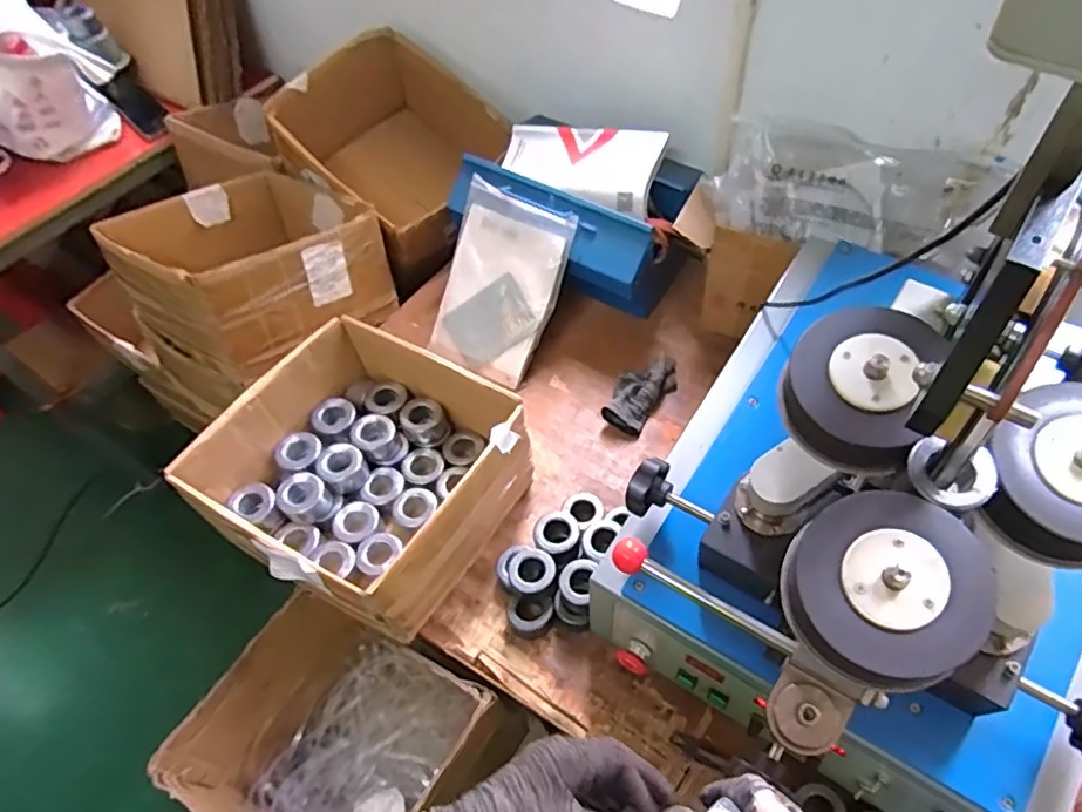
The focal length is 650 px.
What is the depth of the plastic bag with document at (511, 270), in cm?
106.1
